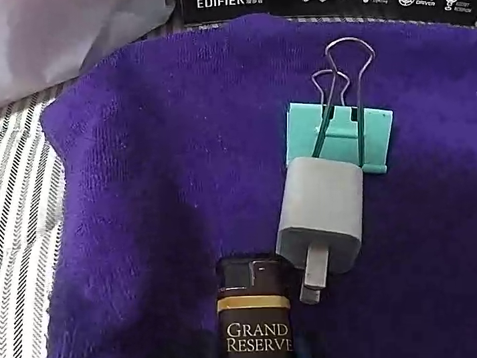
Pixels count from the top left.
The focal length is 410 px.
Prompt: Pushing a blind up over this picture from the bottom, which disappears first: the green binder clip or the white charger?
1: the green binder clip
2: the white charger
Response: 2: the white charger

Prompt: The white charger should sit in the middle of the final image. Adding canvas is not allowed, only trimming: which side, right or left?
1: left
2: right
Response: 1: left

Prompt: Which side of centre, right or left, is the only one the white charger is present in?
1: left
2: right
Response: 2: right

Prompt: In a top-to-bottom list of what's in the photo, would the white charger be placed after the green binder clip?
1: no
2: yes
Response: 2: yes

